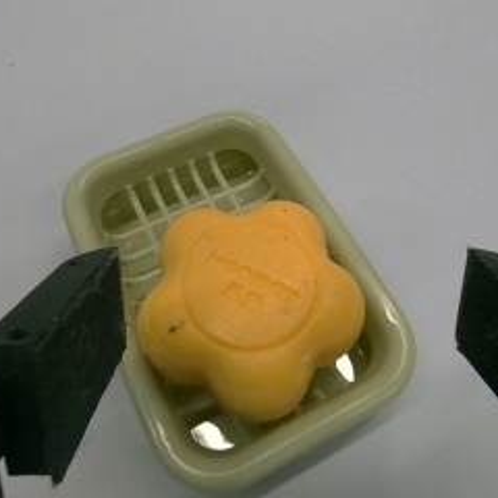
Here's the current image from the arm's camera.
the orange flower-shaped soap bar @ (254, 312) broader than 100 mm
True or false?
false
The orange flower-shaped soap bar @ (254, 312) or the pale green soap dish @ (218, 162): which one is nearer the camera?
orange flower-shaped soap bar
